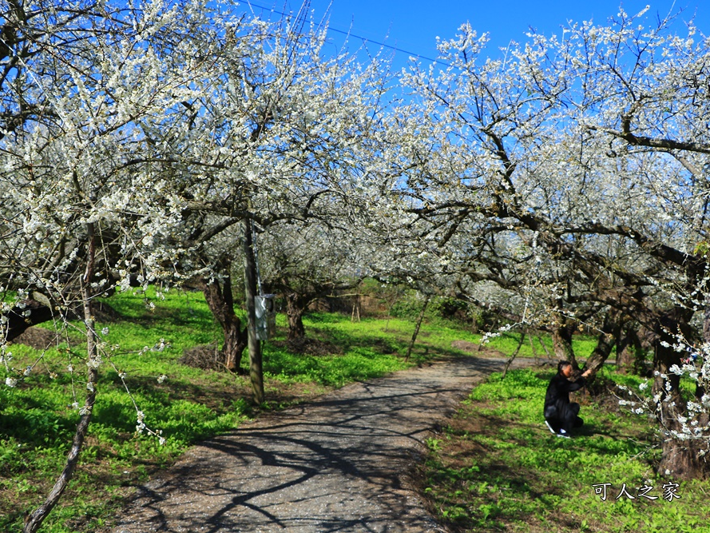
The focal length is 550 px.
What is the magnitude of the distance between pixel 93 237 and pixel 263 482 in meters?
3.64

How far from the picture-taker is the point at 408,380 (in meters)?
14.5

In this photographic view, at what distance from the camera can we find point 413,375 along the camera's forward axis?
1549cm

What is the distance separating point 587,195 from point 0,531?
9206mm

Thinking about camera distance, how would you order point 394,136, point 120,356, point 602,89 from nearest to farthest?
point 602,89, point 394,136, point 120,356

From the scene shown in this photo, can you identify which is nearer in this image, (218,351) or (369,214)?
(369,214)

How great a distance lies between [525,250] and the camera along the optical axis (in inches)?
323

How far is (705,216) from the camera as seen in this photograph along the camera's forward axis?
6654mm

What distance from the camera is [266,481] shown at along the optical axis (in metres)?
6.46

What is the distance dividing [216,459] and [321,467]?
1.42 m

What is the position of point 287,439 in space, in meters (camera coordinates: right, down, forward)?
(-1.01, 2.58, 8.21)

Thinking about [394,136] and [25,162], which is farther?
[394,136]

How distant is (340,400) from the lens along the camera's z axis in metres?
11.3

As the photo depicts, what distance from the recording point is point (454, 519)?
5.84 metres

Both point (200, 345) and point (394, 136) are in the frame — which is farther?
point (200, 345)

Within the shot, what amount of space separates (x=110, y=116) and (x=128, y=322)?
1201 centimetres

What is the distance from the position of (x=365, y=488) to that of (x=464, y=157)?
5091 millimetres

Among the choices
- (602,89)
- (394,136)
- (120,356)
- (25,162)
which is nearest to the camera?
(25,162)

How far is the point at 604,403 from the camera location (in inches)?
482

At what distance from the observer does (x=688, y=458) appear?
745 cm

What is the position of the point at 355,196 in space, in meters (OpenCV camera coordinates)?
(0.00, -0.96, 7.57)

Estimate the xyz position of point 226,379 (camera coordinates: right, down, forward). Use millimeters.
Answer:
(-2701, 2362, 11466)

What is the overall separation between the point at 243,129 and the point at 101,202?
2.42 m
